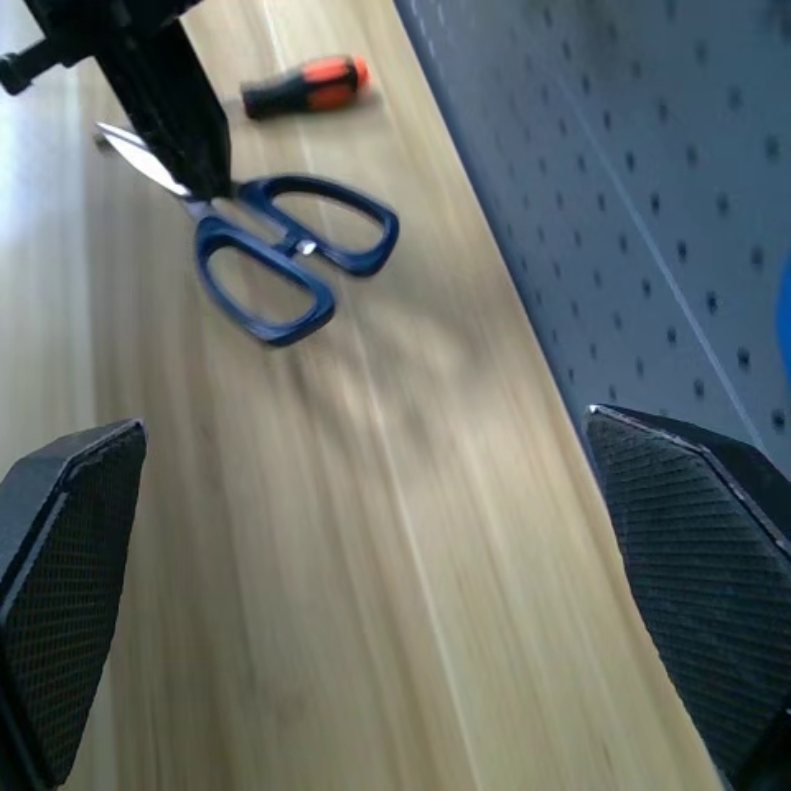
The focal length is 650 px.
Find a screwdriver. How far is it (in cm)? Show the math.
Pixel: (304, 86)
Endpoints: (243, 94), (367, 78)
Apparent size = √((367 − 243)² + (94 − 78)²) = 125 px
Real size ≈ 8.5 cm
Distance from the camera = focal length × real size / apparent size = 650 × 8.5 / 125 = 44.2 cm
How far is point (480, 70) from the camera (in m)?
0.401
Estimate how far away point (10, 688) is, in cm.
6.1
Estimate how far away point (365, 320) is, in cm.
34.6
